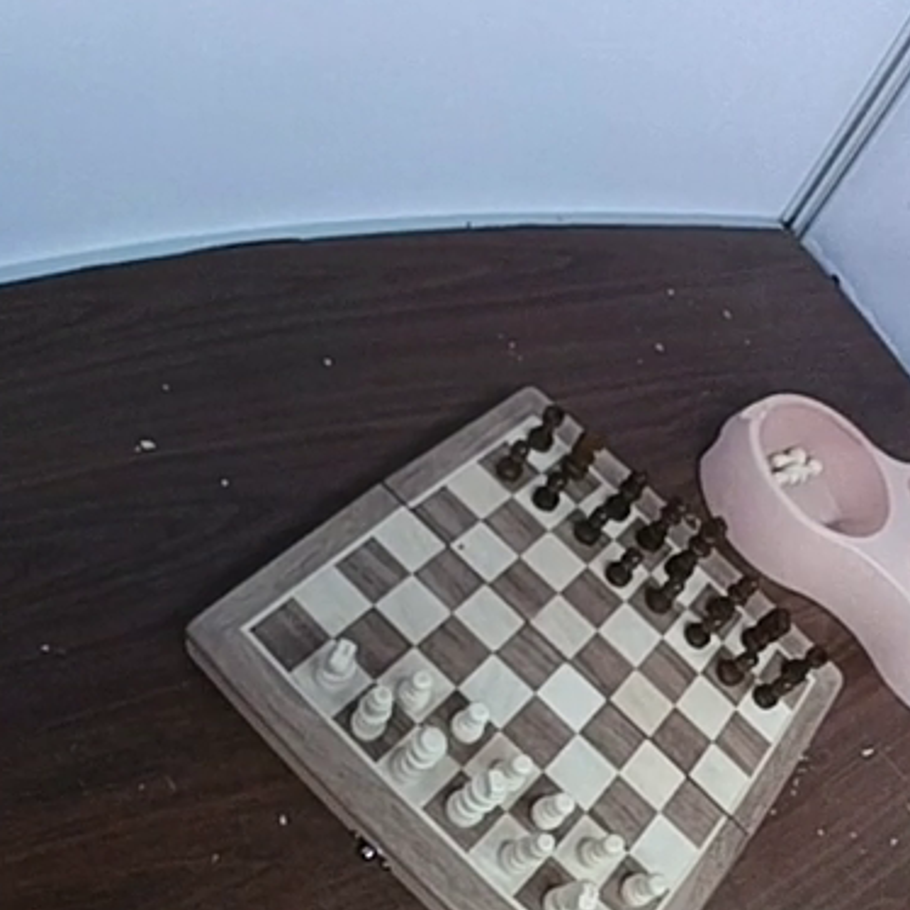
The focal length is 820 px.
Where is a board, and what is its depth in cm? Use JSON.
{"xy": [448, 580], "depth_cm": 44.8}
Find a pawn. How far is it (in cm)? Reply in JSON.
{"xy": [621, 568], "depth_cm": 46.8}
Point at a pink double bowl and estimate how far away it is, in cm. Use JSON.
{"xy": [864, 534], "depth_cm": 55.4}
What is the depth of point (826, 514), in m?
0.60
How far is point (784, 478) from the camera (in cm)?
59.0
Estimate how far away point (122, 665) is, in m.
0.40
